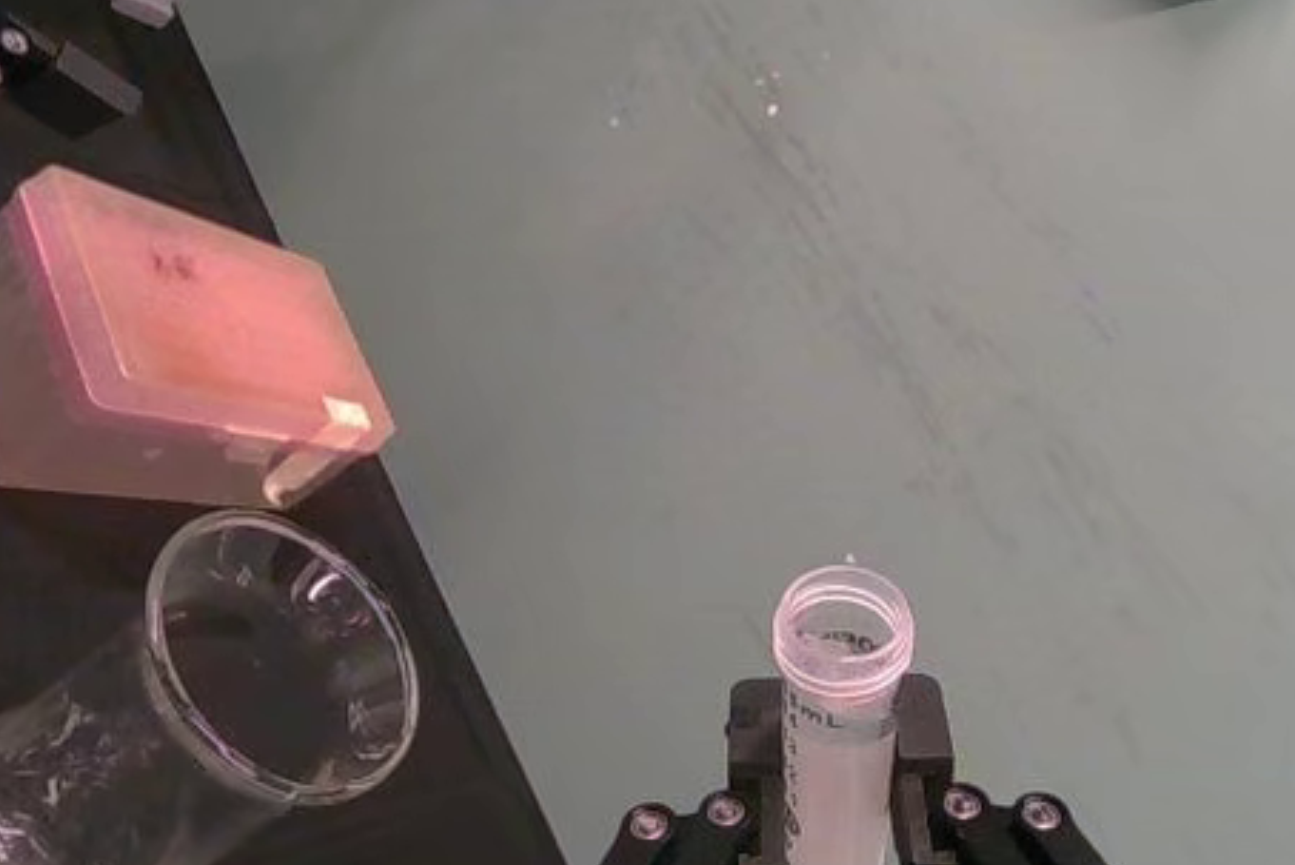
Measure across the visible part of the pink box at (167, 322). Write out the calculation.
Physical size ≈ 9.4 cm
Endpoints: (153, 498), (176, 211)
Size in pixels = √((176 - 153)² + (498 - 211)²) = 288 px
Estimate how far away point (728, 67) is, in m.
0.865
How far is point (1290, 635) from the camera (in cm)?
65.8
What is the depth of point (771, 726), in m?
0.147
